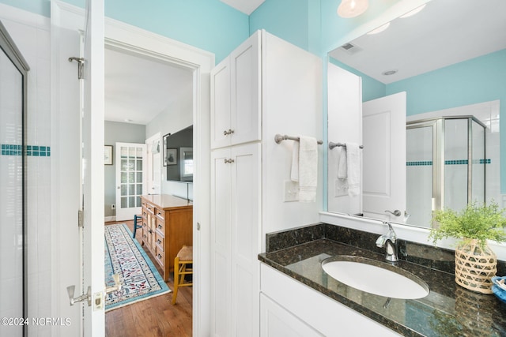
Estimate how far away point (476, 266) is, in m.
0.816
